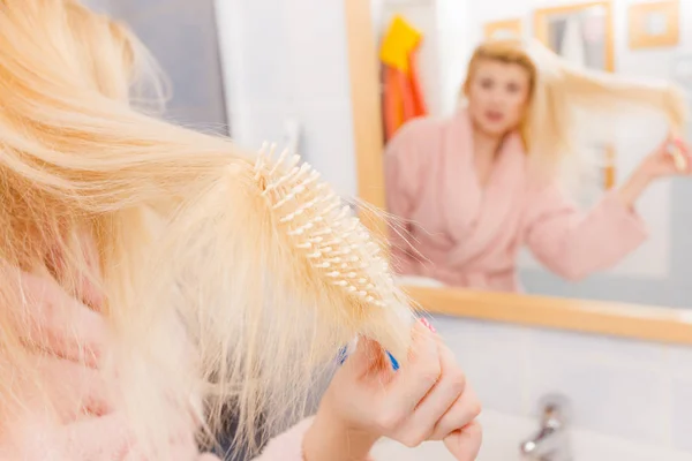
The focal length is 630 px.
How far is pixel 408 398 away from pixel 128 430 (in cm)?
23

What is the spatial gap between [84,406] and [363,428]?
22 centimetres

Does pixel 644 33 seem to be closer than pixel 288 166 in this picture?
No

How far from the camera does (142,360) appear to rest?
0.42 m

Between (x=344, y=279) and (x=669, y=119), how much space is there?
0.64m

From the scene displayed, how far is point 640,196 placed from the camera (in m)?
0.82

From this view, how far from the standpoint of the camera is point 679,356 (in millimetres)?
838

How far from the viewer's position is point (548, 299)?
0.91m

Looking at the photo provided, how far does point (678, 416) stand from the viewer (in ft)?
2.83

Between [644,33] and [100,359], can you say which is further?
[644,33]

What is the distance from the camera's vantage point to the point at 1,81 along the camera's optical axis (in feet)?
1.29

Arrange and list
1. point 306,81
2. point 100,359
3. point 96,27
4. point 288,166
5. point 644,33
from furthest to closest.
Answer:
1. point 306,81
2. point 644,33
3. point 96,27
4. point 100,359
5. point 288,166

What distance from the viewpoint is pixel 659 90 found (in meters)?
0.79

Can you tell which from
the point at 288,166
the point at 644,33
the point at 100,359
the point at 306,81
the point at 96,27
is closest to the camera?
the point at 288,166

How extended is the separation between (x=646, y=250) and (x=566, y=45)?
293 mm

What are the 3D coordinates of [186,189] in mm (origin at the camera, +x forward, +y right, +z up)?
(346, -88, 23)

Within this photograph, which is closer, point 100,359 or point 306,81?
point 100,359

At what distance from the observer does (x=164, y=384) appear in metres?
0.45

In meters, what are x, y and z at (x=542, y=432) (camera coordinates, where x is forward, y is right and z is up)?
(0.91, 0.29, -0.29)

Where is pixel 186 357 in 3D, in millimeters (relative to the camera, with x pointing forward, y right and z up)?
(485, -124, -99)

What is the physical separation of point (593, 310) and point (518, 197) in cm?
19

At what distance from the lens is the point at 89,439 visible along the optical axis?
0.47 meters

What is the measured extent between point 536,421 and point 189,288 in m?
0.74
